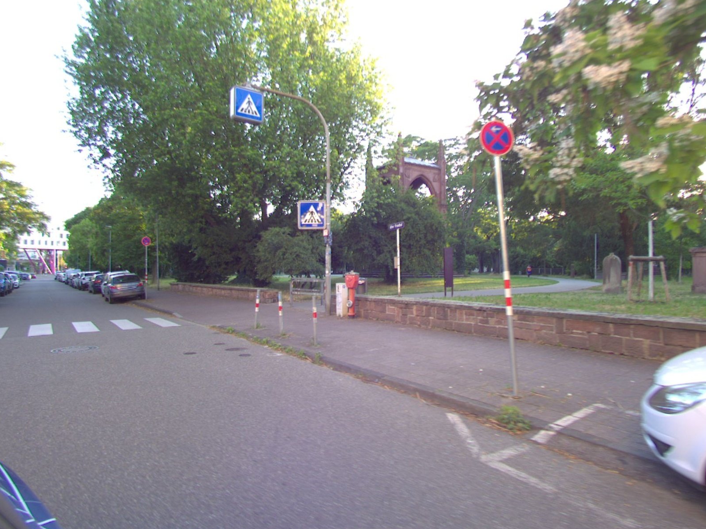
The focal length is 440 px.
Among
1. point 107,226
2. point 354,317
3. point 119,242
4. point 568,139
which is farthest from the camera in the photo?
point 107,226

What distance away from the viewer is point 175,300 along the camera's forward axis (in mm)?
22500

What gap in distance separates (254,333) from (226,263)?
48.6 feet

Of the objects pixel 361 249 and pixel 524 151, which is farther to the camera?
pixel 361 249

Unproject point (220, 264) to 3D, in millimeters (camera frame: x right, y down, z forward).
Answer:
(-7056, 3, 23848)

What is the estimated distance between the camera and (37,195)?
140ft

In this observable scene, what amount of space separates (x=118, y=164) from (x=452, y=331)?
75.1 feet

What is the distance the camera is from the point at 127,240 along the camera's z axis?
48584mm

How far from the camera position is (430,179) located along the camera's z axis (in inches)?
1461

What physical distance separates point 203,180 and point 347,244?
898 cm

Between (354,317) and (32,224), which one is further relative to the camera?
(32,224)

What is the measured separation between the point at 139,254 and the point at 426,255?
33.3 metres

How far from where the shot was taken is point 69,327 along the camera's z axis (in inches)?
493

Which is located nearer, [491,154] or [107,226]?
[491,154]

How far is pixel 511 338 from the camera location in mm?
8253

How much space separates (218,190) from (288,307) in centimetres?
1191

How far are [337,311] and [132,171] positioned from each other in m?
18.6

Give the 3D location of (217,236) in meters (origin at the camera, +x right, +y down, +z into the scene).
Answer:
(-7.00, -1.43, 23.06)

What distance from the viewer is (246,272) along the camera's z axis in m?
25.9

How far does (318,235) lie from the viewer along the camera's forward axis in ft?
73.9

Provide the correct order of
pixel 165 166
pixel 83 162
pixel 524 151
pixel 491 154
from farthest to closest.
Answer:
pixel 83 162
pixel 165 166
pixel 491 154
pixel 524 151

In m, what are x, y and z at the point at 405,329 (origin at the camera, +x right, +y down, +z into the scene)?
(1.21, 1.44, 10.08)

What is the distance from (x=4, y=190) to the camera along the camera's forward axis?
3749 cm
